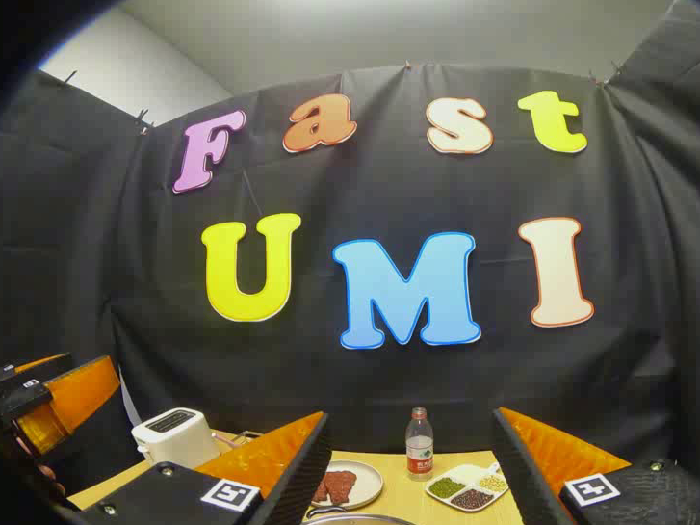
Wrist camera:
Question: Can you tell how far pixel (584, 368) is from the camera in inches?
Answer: 21.6 inches

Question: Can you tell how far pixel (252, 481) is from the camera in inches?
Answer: 3.0 inches

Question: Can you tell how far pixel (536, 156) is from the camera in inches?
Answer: 26.6 inches

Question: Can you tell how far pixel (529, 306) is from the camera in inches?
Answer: 24.9 inches

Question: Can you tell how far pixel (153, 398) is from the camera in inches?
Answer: 28.5 inches

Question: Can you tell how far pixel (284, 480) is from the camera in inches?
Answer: 3.1 inches

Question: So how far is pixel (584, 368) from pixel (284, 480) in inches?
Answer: 30.9 inches

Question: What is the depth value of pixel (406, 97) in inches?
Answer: 31.7 inches

